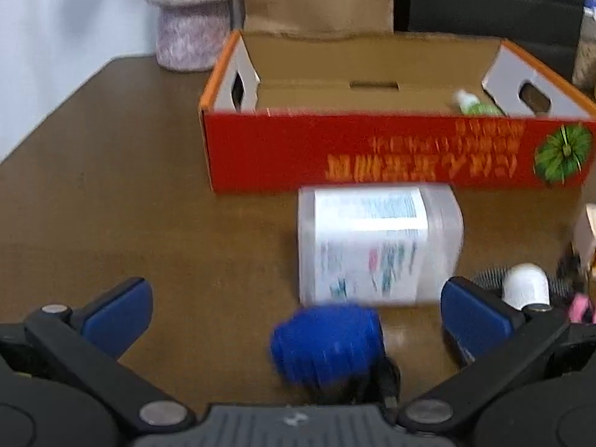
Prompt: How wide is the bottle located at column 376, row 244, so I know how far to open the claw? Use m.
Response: That'd be about 0.085 meters.

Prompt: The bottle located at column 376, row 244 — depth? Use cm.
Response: The bottle located at column 376, row 244 sits about 22.1 centimeters away.

